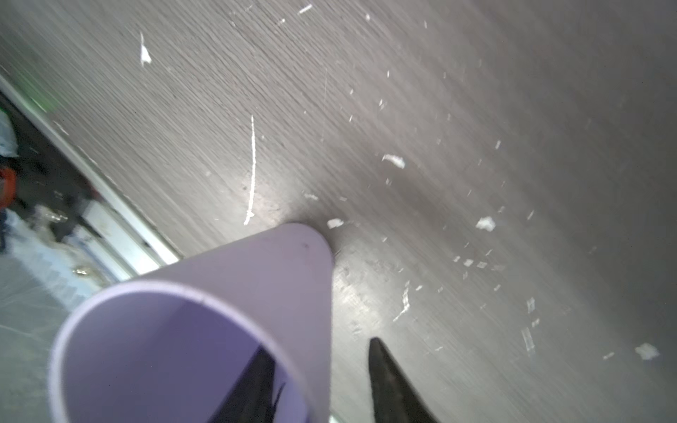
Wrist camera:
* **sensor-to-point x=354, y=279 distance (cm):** 18
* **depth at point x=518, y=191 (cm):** 15
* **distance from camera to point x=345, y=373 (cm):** 20
